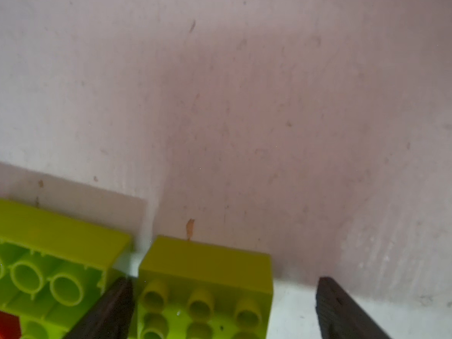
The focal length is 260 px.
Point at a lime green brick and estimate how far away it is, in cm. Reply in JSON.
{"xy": [204, 286], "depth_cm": 8.8}
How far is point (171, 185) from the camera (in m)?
0.10
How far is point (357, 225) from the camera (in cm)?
9.6
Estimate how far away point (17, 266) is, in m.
0.10
